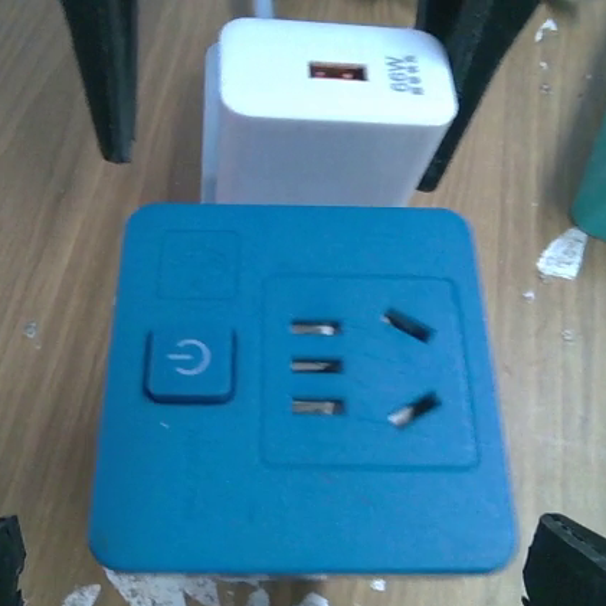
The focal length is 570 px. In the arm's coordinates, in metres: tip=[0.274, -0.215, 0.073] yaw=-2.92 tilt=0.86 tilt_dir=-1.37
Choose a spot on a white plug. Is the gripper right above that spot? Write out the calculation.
White plug: pixel (328, 114)
Spot straight below the gripper: (271, 554)
Error right in the picture ~ 0.013 m
Error up in the picture ~ 0.082 m
Picture right, in the arm's axes = (cos(yaw), sin(yaw)) = (cos(-2.92), sin(-2.92)) = (-0.976, -0.220)
Picture up, in the arm's axes = (-sin(yaw), cos(yaw)) = (0.220, -0.976)
Move = error right * picture right + error up * picture up = 0.013 * (-0.976, -0.220) + 0.082 * (0.220, -0.976) = (0.005, -0.083) m
Target = tip + move = (0.274, -0.215) + (0.005, -0.083) = (0.279, -0.298) m
Distance to move = sqrt(0.005**2 + (-0.083)**2) = 0.083 m
Lined up (within 0.02 m)? 0.083 >= 0.02, so no
